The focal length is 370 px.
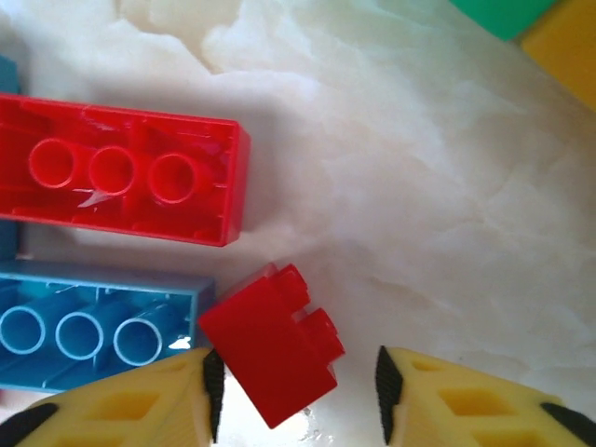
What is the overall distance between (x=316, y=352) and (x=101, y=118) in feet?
0.268

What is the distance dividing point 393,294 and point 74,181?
97mm

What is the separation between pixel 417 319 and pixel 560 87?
8.3 cm

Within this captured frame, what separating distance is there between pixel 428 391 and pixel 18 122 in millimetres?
119

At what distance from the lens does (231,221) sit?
0.318 ft

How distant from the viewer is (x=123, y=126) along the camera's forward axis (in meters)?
0.100

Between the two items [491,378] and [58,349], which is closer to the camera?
[491,378]

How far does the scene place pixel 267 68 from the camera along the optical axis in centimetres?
11.2

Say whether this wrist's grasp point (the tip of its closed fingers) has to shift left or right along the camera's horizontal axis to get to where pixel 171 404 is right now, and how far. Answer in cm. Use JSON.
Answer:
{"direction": "left", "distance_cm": 2.3}

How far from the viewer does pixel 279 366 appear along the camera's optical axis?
0.086 meters

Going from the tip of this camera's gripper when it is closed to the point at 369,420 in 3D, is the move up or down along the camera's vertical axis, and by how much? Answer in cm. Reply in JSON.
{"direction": "down", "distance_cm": 2.7}

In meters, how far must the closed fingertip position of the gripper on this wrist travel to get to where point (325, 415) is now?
0.037

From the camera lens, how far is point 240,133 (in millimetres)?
94

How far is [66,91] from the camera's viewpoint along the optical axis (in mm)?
115

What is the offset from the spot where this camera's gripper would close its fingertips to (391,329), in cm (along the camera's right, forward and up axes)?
(2.9, 2.2, 0.3)

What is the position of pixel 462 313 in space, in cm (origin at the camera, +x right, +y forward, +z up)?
(5.2, 11.5, -2.7)

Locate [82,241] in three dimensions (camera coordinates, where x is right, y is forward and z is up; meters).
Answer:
(-0.070, 0.118, -0.005)

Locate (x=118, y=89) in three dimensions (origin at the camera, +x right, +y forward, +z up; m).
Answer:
(-0.057, 0.115, 0.043)

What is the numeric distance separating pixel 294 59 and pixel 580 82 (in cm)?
7.4

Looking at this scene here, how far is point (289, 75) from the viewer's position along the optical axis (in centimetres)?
11.2

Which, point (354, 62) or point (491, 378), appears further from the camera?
point (354, 62)

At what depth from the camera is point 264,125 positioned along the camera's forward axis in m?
0.113

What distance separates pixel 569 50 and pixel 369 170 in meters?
0.055

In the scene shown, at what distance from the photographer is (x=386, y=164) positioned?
0.370 feet
